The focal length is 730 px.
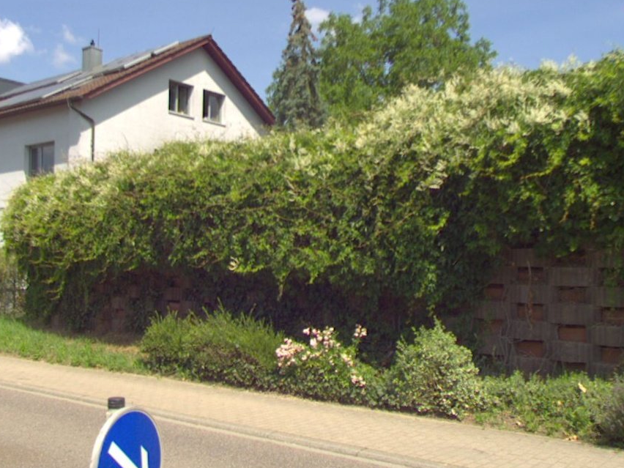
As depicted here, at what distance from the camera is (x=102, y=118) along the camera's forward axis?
24801 mm

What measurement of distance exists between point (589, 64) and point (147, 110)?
20.4 meters

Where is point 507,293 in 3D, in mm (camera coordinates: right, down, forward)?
(2225, 671, 8756)

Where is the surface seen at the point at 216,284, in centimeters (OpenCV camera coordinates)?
(-147, 75, 1110)

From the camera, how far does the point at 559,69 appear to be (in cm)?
807

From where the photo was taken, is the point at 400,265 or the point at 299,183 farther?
the point at 299,183

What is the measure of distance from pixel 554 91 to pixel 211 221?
4829 millimetres

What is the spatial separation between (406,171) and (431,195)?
0.39m

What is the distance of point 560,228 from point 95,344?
24.7ft

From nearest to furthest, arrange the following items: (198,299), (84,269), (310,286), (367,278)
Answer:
1. (367,278)
2. (310,286)
3. (198,299)
4. (84,269)

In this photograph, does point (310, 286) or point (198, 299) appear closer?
point (310, 286)

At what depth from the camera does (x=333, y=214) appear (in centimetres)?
929

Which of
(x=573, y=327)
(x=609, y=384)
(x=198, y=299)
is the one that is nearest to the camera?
(x=609, y=384)

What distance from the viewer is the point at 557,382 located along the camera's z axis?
317 inches

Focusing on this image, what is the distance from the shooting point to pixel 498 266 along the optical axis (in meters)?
8.60

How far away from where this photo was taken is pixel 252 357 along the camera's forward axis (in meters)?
9.30

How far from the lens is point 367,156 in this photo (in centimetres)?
907

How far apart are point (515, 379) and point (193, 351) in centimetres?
411

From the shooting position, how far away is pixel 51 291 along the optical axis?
13651 millimetres

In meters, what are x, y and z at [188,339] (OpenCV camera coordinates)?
(-1.75, 1.45, 10.13)

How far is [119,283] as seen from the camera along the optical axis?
41.1 ft

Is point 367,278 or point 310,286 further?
point 310,286

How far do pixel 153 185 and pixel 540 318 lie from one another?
557cm
